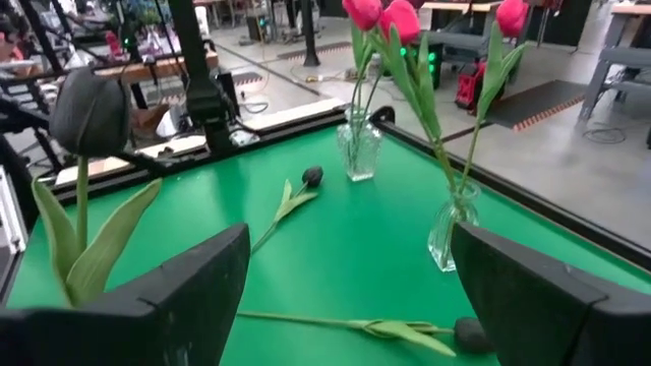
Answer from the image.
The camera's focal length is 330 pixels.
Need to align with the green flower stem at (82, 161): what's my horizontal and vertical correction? left 140 mm; up 4 mm
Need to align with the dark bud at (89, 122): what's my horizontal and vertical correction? left 128 mm; up 26 mm
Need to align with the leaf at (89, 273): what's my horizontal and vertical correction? left 140 mm; down 55 mm
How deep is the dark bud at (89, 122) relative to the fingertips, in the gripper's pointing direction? 68 mm
